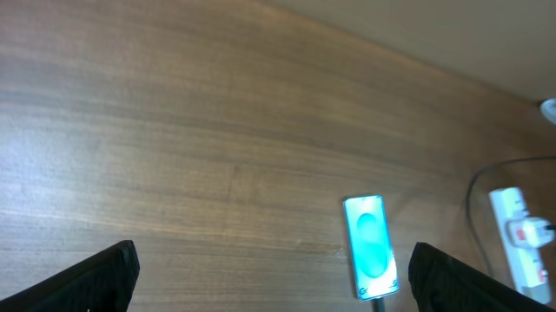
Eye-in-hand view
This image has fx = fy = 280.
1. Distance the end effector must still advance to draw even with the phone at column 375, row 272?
222 mm
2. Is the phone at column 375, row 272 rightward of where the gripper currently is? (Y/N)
Y
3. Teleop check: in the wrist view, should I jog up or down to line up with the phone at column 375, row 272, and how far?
259 mm down
